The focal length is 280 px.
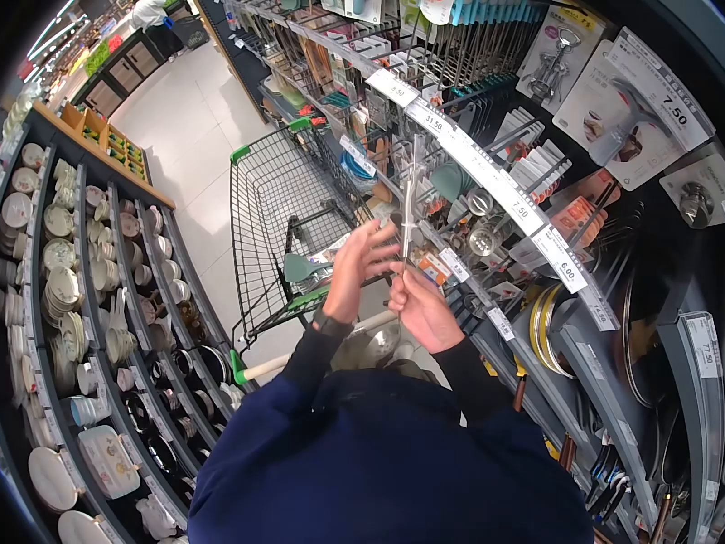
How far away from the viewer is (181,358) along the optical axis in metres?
1.180

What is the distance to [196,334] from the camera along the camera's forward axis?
5.170 ft

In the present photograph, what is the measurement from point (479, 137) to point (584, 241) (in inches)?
12.47

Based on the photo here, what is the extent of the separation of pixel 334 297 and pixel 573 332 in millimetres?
432

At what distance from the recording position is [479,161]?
35.6cm

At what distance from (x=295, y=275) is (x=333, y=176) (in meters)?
0.516

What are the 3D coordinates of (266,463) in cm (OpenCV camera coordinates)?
(-10.4, 19.3, 22.6)

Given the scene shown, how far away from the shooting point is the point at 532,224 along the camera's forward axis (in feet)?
1.091

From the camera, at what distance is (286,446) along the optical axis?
265 mm

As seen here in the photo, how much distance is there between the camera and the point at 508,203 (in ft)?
1.137

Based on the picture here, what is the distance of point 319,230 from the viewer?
1.244 metres

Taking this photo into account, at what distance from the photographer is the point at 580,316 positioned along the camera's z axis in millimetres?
407

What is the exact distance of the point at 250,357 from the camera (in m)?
1.715

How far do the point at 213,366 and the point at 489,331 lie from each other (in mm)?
1443

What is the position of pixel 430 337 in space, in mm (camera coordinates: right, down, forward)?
(96, 94, 384)

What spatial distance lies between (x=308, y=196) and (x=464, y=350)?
1087 millimetres

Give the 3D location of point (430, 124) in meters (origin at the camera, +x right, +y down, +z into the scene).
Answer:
(0.102, -0.235, 0.391)

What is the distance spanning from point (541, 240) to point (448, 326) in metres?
0.182
